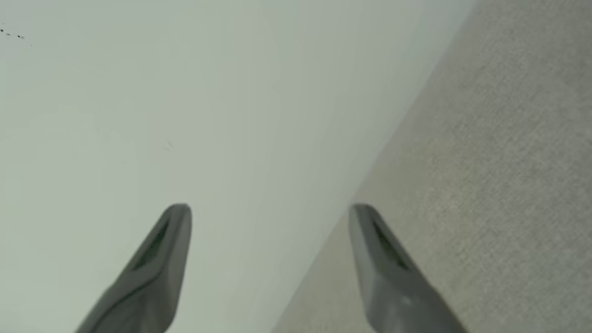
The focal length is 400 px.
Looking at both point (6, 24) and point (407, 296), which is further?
point (6, 24)

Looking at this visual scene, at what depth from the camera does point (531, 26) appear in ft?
0.904

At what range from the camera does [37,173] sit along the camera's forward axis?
26.18 inches

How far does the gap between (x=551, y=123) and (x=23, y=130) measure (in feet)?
2.317

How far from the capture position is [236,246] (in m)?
0.745

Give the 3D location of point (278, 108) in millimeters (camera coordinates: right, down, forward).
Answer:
(-27, -87, 605)

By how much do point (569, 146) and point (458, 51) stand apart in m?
0.179

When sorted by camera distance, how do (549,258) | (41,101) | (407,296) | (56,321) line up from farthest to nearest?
(56,321) > (41,101) > (549,258) > (407,296)

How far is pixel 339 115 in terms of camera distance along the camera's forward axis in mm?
610

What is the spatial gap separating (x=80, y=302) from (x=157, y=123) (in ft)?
1.618

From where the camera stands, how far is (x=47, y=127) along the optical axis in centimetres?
62.1

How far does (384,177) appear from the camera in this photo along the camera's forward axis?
41.1 cm

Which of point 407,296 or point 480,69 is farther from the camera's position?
point 480,69

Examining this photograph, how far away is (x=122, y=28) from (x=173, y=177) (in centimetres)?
24.4

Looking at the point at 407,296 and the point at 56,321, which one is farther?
the point at 56,321

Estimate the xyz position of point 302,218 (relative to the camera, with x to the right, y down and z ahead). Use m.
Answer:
(0.010, 0.092, 0.707)

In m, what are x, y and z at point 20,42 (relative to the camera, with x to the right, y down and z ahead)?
(-0.398, -0.180, 0.556)

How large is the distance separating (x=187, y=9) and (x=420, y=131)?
35.2cm

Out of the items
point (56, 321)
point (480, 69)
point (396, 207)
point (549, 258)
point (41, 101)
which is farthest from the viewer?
point (56, 321)

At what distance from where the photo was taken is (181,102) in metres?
0.602

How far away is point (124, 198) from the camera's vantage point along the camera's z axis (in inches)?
27.18

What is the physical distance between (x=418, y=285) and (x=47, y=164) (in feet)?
2.397

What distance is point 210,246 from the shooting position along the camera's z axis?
74.6 centimetres
